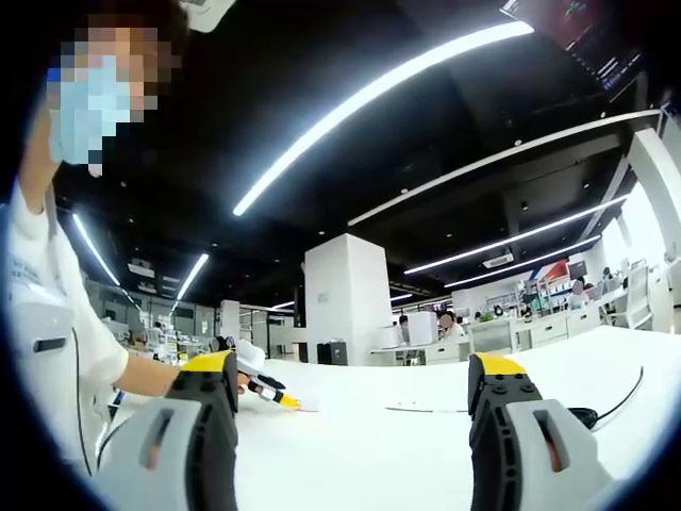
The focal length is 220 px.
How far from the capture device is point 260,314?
17.046 feet

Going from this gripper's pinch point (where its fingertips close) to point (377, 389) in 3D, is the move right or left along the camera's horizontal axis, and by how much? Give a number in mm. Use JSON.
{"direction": "right", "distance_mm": 68}

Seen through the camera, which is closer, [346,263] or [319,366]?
[319,366]

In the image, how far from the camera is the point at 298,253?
13.971 feet

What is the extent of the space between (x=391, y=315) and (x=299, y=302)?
1.631m

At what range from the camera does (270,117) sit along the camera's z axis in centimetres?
176.5

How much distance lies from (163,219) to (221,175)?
1.788m

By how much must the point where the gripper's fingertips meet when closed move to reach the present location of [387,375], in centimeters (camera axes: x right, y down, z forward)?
(13.9, 43.9, 73.9)

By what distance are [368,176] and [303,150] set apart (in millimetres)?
1068

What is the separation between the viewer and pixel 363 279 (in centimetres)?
344.2

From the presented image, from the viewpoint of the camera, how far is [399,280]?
16.656 feet

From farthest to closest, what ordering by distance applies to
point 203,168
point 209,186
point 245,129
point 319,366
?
point 209,186 > point 203,168 > point 245,129 > point 319,366

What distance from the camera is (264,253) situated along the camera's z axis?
417.3cm

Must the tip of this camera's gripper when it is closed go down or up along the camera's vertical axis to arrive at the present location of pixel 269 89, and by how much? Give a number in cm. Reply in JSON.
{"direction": "up", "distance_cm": 158.6}

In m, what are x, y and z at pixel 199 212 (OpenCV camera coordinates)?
(-2.397, -0.748, 2.851)

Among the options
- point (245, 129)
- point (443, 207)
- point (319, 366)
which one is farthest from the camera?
point (443, 207)

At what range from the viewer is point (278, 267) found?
4.707 metres

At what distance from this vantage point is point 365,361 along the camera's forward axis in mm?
2906

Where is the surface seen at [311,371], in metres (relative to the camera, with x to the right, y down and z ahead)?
(-0.240, 0.639, 1.167)

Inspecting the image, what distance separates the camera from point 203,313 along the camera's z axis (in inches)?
202.26

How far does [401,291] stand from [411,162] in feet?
10.608

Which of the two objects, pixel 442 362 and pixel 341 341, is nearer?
pixel 442 362

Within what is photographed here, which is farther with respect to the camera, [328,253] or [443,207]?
[328,253]

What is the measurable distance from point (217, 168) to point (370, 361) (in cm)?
329.2

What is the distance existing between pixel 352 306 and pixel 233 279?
142.40 inches

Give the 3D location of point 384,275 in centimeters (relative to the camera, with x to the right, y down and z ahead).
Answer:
(56.0, 26.4, 391.5)

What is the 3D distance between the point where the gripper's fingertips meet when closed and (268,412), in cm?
45.7
